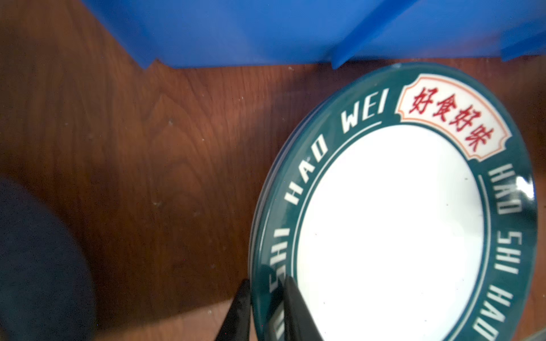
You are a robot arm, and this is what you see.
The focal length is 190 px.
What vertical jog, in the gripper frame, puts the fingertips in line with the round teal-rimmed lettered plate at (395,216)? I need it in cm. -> up by 1.0
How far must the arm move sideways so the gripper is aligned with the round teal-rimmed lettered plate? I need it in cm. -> right by 8.5
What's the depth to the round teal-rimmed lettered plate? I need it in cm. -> 12.6
